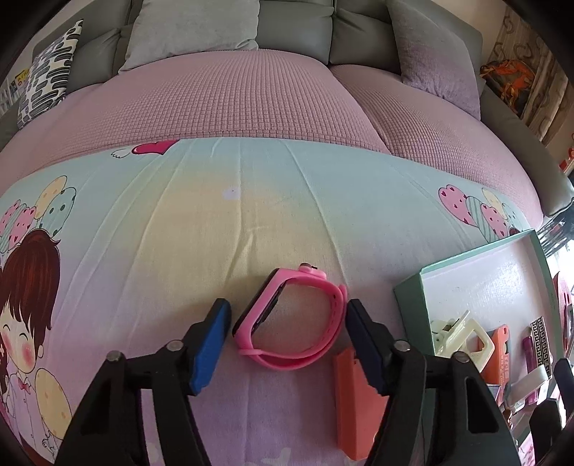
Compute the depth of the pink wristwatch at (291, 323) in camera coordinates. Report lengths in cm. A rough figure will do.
12
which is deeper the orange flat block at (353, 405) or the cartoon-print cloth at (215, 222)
cartoon-print cloth
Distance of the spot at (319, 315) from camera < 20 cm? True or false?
True.
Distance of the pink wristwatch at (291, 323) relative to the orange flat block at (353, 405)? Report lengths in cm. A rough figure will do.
6
